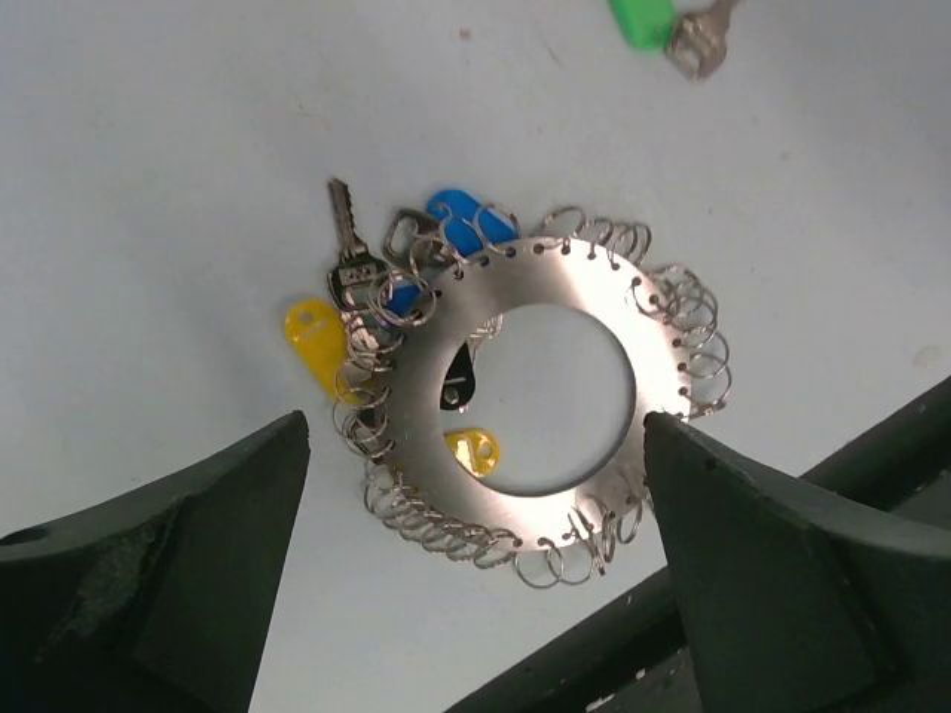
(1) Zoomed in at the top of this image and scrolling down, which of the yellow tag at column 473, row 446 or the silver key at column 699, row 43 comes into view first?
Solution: the silver key
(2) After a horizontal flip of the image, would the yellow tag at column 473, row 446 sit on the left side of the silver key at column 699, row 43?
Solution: no
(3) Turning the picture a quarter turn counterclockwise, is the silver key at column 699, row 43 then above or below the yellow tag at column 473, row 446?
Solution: above
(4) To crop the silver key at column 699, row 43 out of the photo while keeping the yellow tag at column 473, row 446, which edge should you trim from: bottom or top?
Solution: top
